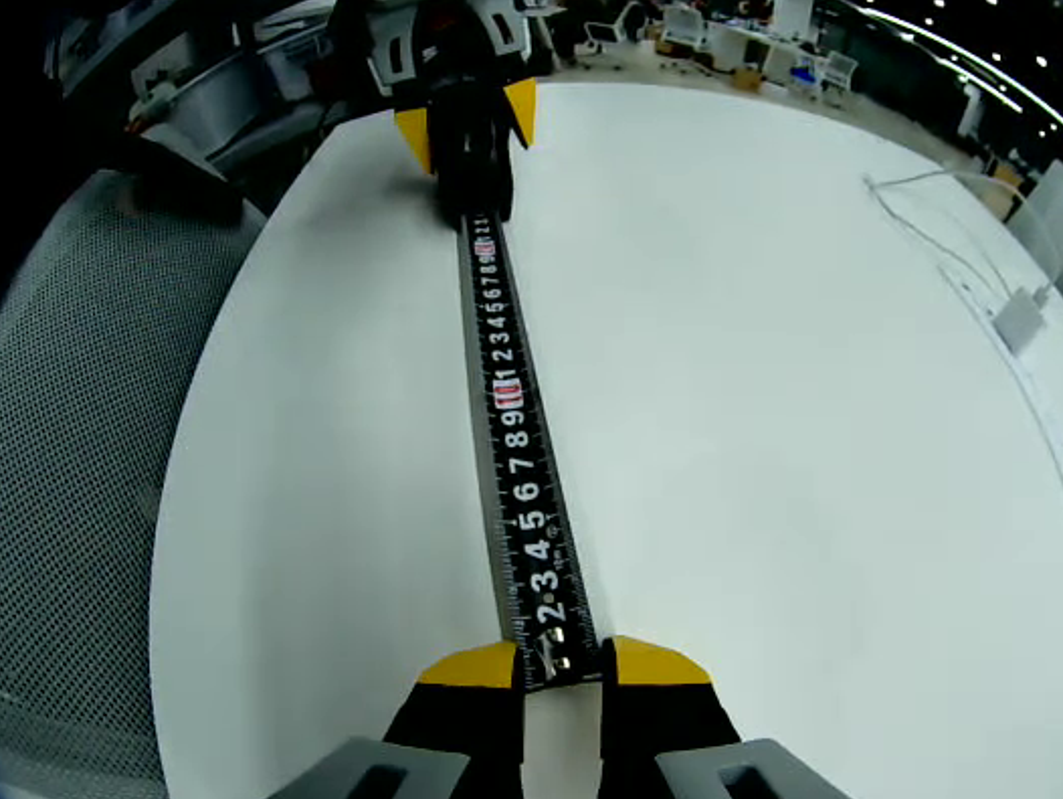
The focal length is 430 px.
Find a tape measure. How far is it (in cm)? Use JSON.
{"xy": [544, 607], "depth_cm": 11.5}
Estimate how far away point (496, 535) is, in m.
0.13
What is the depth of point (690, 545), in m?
0.14
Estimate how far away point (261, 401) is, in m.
0.17
